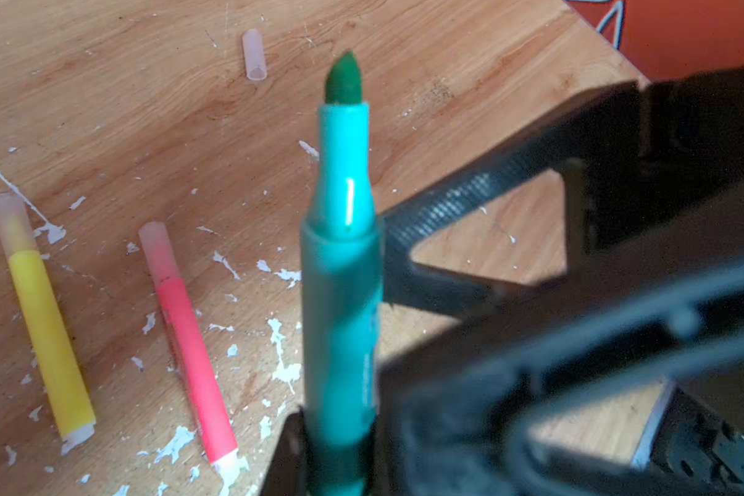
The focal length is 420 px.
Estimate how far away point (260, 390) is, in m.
0.24
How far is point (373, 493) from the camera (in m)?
0.07
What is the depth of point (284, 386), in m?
0.25
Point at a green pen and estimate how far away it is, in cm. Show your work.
Position in the image: (333, 471)
Edge pixels: (303, 316), (377, 316)
Apparent span = 377 - 303 = 74 px
Actual span ~ 1.3 cm
Distance from the camera = focal length * actual span / apparent span = 420 * 1.3 / 74 = 7.4 cm
